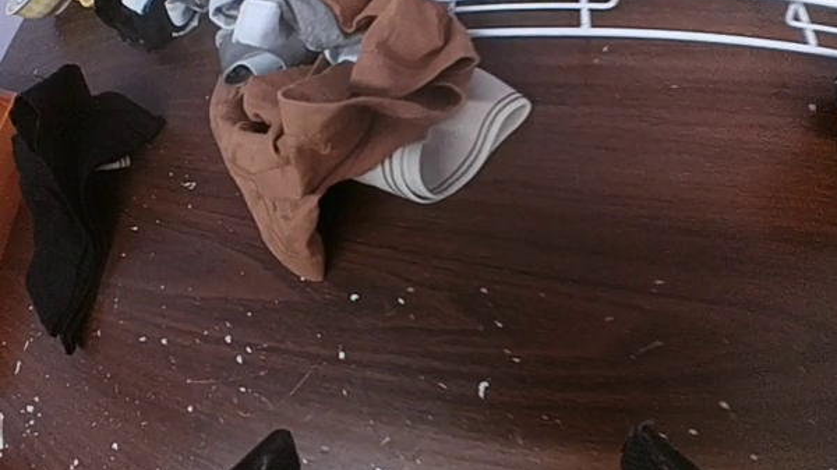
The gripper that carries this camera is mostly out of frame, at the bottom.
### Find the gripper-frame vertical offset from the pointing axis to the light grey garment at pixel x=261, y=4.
Go 3.7 inches up.

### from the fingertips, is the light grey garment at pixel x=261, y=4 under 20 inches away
Yes

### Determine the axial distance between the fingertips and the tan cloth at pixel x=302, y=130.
2.9 inches from the fingertips.

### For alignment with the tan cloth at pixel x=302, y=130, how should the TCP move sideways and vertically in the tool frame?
Jog 1.9 inches left and 2.1 inches up.

